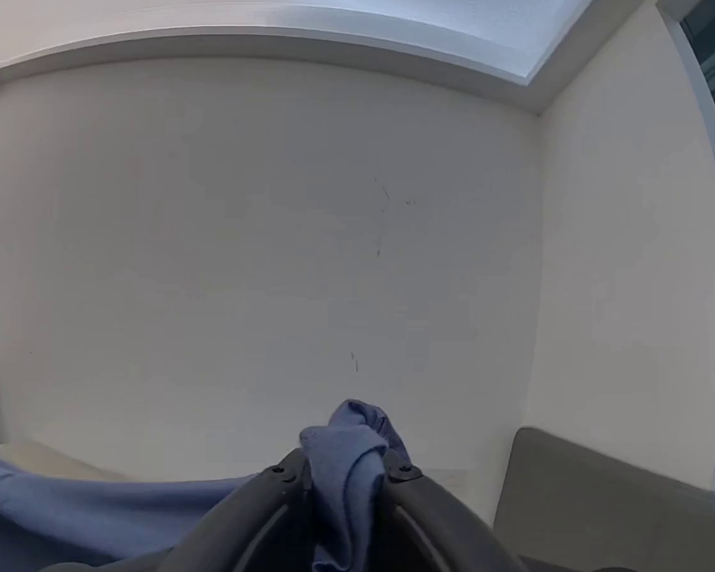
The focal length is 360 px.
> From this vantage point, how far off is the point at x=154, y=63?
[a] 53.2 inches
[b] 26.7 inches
a
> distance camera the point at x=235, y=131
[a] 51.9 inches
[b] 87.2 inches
a
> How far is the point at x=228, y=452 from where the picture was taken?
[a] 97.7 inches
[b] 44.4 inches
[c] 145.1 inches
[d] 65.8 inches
b
